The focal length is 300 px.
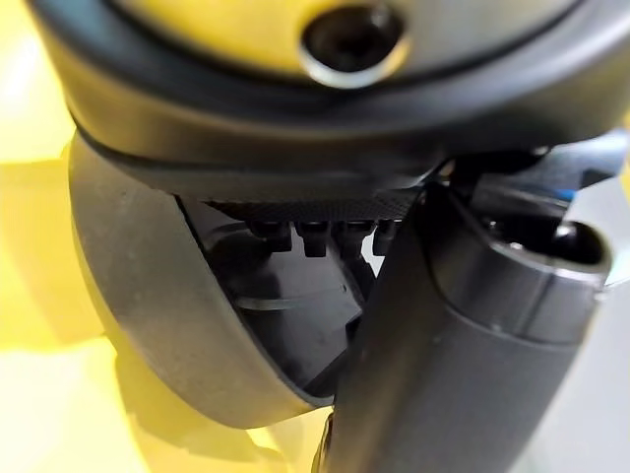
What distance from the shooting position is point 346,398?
7.8 cm

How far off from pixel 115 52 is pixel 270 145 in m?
0.026

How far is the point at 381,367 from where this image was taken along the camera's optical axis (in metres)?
0.066

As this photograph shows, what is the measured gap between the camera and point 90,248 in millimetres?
107

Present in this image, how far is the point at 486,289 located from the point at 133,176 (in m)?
0.073

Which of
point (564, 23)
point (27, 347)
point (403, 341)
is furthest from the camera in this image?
point (27, 347)

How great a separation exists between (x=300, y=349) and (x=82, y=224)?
105mm

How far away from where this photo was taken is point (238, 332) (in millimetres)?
103

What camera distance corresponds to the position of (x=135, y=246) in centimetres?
10.3

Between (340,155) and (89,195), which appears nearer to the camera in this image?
(340,155)

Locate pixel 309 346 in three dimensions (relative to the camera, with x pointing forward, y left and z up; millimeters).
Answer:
(156, 10, -51)

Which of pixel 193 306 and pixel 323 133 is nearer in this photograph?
pixel 323 133

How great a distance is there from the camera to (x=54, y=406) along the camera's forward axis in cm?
10.3

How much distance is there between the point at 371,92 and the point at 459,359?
0.156 ft

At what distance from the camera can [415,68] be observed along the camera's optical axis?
0.045 metres

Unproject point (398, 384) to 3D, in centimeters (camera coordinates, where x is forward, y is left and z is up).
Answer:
(6.2, -1.4, -2.8)

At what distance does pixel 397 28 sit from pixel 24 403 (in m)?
0.149

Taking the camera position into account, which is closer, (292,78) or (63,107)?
(292,78)

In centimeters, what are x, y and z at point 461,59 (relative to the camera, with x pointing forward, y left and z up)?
(4.2, -1.9, 2.7)

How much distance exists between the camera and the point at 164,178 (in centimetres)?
6.3

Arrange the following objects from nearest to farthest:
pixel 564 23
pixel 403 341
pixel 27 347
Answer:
1. pixel 564 23
2. pixel 403 341
3. pixel 27 347

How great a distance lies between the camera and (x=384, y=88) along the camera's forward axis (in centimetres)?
4.7
